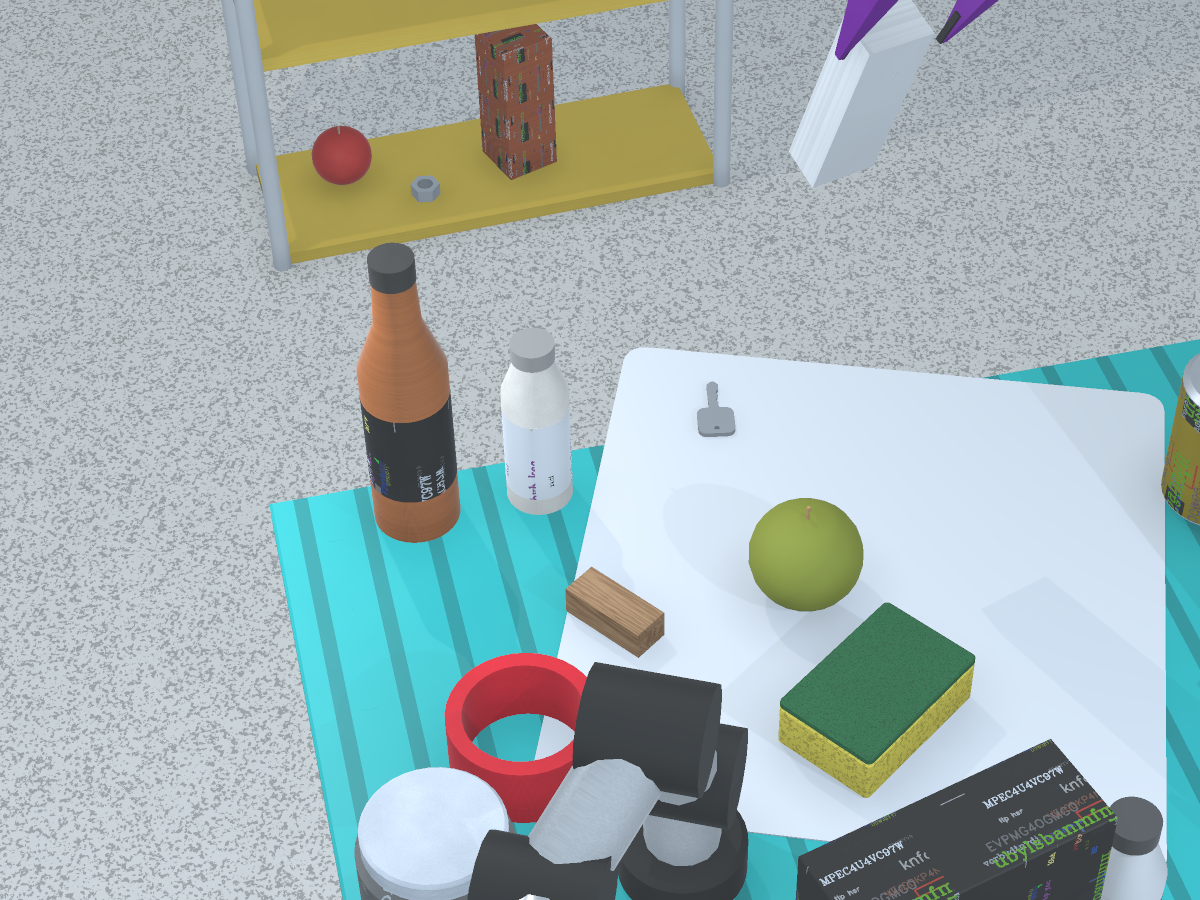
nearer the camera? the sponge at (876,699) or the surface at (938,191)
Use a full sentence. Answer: The nearer to the camera, of the sponge at (876,699) and the surface at (938,191), is the sponge at (876,699).
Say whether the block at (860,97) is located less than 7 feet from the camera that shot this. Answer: Yes.
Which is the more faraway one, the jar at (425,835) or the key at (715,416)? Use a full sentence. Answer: From the camera's viewpoint, the farther of the jar at (425,835) and the key at (715,416) is the key.
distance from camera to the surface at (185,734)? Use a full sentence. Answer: The z-distance from the camera to the surface at (185,734) is 8.3 feet.
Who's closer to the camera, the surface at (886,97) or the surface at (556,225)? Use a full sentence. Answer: In this photo, of the surface at (886,97) and the surface at (556,225), the one closer to the camera is the surface at (886,97).
